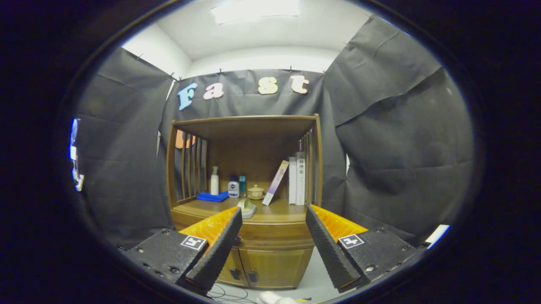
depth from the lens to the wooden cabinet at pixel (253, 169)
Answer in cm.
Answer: I'd say 75.1 centimeters.
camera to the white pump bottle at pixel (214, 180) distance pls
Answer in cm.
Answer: It's roughly 68.8 centimeters from the lens.
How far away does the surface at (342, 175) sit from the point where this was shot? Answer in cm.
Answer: I'd estimate 99.7 centimeters.
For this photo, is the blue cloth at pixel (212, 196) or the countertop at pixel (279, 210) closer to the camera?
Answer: The countertop, I think.
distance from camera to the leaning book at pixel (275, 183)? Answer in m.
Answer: Close to 0.578 meters.
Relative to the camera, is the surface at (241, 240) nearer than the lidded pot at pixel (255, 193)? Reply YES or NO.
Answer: YES
